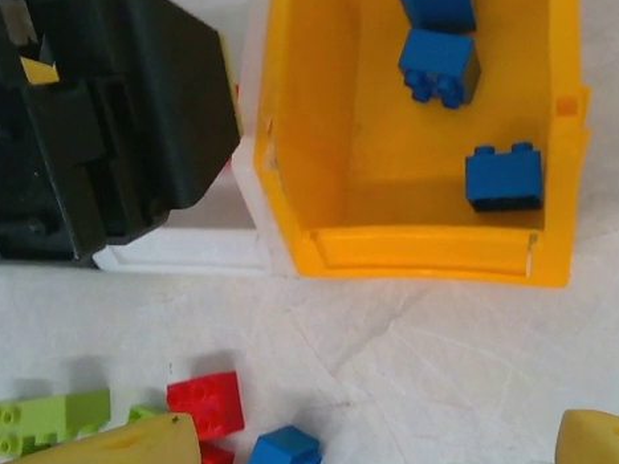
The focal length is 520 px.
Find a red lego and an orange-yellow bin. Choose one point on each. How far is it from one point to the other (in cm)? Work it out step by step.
Red lego: at (210, 399), depth ≈ 26.5 cm
Orange-yellow bin: at (361, 165), depth ≈ 27.4 cm
Difference across the image ≈ 14.3 cm
Depth difference = 27.4 − 26.5 = 0.9 cm
Distance = √(difference across the image² + depth difference²) = √(14.3² + 0.9²) = 14.3 cm
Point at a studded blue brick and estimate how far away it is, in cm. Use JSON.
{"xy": [286, 454], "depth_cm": 23.5}
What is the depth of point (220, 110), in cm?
16.7
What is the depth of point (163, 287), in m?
0.309
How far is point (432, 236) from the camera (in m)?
0.213
